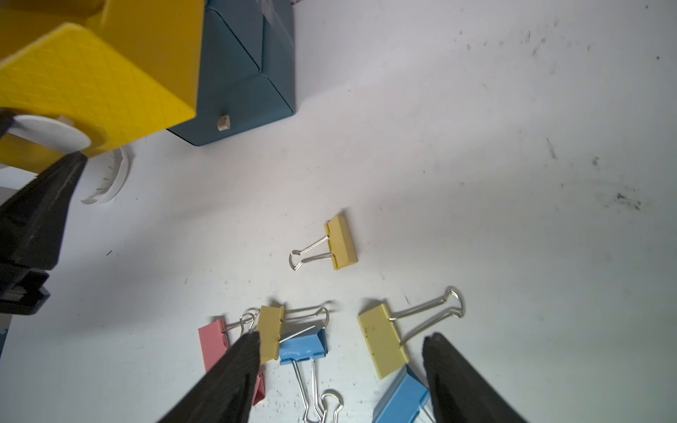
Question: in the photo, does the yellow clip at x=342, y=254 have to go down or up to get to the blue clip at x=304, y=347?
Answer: down

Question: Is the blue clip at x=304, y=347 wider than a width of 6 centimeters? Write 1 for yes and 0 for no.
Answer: 0

